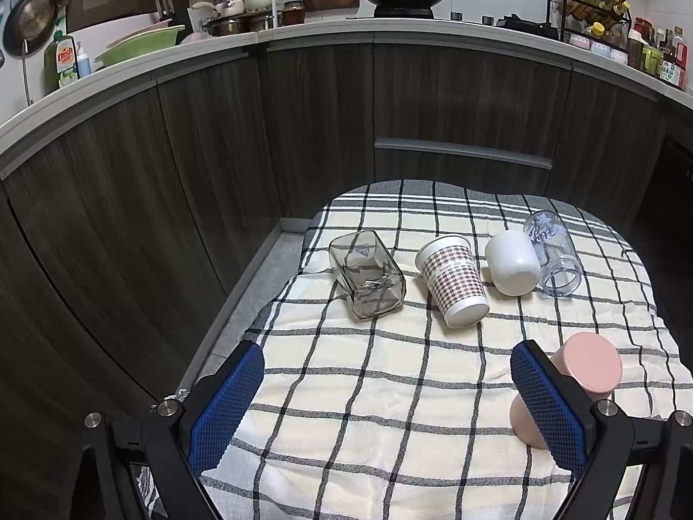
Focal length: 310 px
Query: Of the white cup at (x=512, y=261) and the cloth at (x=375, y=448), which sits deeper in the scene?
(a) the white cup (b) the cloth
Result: a
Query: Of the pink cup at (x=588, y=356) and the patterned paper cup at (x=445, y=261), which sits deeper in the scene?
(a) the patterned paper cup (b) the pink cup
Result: a
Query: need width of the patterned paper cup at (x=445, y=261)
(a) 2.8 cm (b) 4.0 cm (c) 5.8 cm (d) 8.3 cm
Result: c
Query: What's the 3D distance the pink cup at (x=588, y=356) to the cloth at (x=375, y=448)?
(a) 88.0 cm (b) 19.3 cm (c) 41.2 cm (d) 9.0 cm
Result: b
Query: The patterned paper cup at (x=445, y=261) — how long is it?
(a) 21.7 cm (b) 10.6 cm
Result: b
